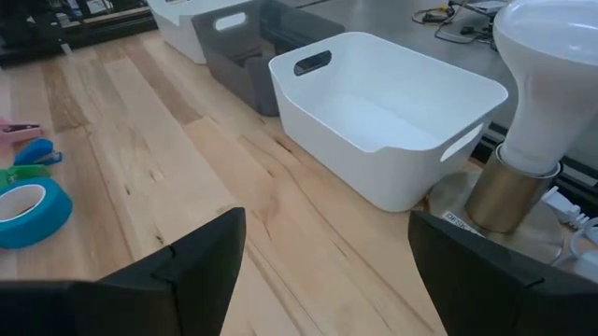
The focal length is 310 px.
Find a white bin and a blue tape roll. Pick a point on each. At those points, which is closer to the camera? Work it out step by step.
White bin: at (385, 108), depth ≈ 37.9 cm
Blue tape roll: at (35, 203), depth ≈ 27.3 cm
Depths: 27.3 < 37.9
Closer: blue tape roll
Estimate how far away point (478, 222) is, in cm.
23.9
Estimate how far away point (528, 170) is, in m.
0.195
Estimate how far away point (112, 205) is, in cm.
28.9
